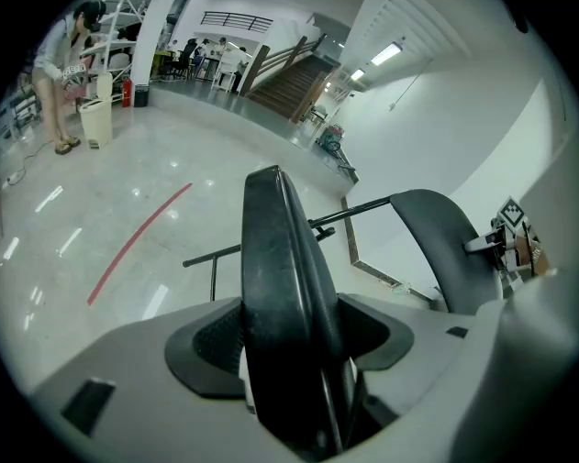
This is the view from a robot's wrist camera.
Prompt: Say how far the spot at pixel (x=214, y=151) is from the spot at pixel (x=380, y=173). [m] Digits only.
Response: 1.78

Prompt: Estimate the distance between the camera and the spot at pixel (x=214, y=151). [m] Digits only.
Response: 1.15

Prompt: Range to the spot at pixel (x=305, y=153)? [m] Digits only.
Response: 1.54

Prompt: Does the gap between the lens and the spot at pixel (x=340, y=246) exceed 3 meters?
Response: no

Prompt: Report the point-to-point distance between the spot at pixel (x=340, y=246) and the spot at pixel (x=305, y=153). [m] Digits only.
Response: 1.16

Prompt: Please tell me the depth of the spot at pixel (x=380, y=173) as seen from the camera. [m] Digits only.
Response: 1.33

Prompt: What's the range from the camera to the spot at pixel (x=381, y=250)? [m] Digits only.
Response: 1.08

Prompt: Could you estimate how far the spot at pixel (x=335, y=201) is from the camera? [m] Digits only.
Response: 1.79

